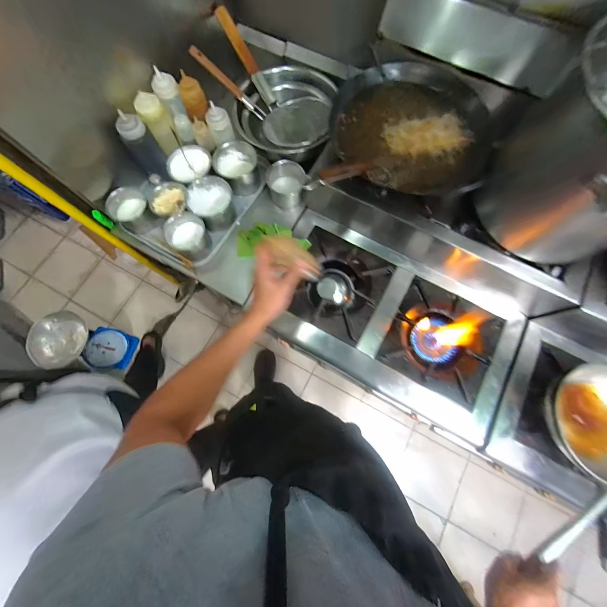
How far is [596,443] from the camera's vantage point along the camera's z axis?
2.209 ft

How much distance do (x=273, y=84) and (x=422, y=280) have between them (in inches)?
31.44

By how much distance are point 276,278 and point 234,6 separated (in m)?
0.950

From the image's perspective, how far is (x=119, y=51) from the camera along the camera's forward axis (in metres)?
0.673

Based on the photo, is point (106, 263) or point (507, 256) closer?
point (507, 256)

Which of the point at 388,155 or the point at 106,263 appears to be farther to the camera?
the point at 106,263

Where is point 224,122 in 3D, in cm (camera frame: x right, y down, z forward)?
(-23.7, -54.5, 78.8)

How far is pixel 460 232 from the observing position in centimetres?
68.5

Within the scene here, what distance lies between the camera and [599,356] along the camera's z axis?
28.20 inches

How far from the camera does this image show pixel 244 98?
826mm

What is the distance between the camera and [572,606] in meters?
1.268

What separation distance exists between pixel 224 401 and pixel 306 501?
123.8 cm

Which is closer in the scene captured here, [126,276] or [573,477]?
[573,477]

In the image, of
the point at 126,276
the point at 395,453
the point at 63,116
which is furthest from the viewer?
the point at 126,276

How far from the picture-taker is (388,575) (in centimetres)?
19.6

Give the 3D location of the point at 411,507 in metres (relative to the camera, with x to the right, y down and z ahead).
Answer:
(0.543, 1.021, 1.312)

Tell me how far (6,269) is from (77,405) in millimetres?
1786

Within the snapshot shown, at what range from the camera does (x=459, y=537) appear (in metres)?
1.237

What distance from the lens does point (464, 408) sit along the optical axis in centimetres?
72.8

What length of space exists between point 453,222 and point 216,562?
0.807 m

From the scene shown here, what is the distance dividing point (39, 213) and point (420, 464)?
2.853 m

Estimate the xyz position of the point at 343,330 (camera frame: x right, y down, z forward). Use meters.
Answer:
(0.124, 0.083, 0.808)

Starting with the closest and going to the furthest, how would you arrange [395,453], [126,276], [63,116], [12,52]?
1. [12,52]
2. [63,116]
3. [395,453]
4. [126,276]
